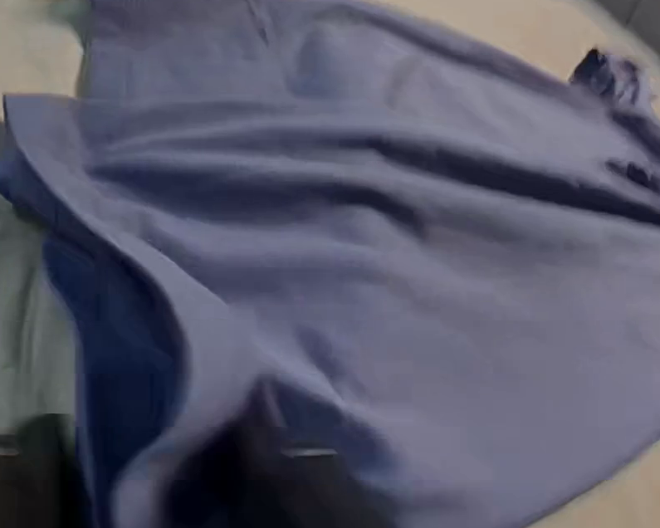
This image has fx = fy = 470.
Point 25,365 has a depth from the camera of 105 millimeters.
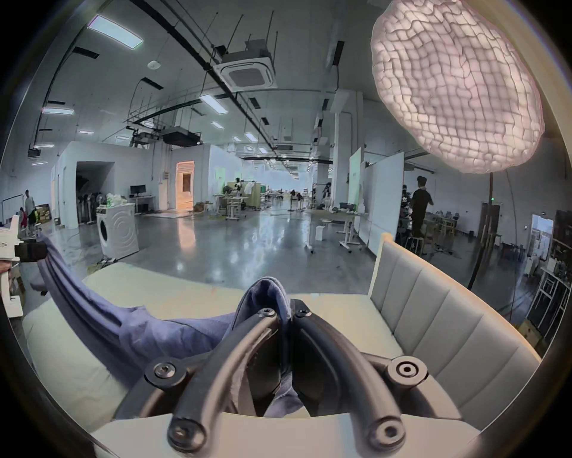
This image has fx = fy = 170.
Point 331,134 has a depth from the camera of 6116 millimeters.
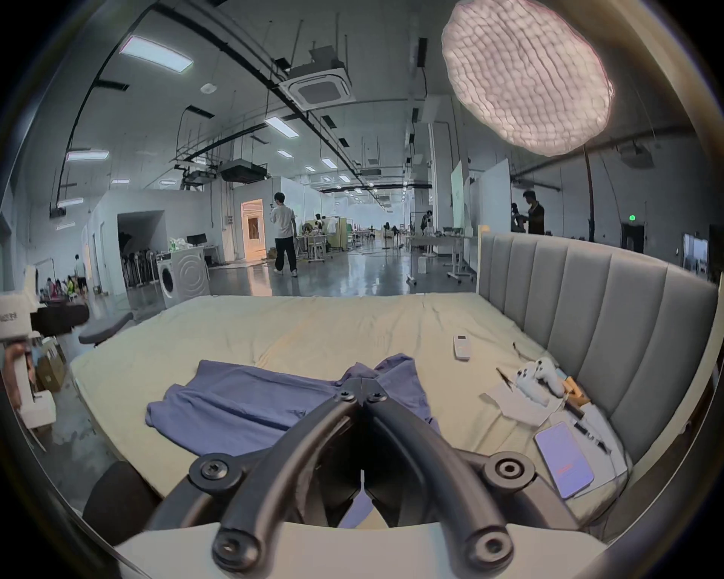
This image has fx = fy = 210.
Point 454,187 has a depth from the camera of 3862 millimeters.
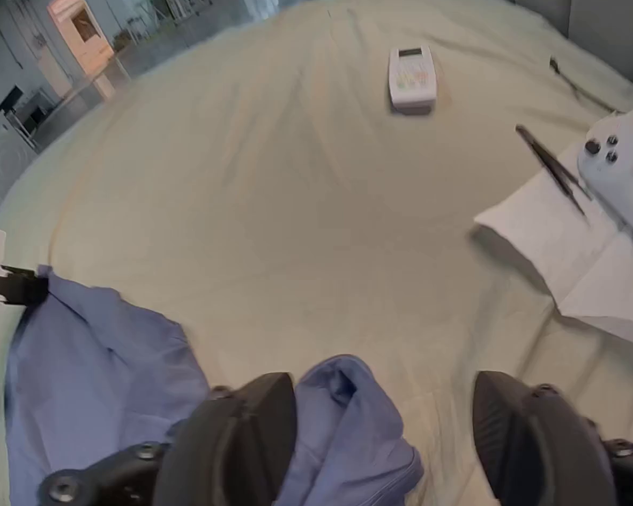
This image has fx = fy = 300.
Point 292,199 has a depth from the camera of 256 millimeters.
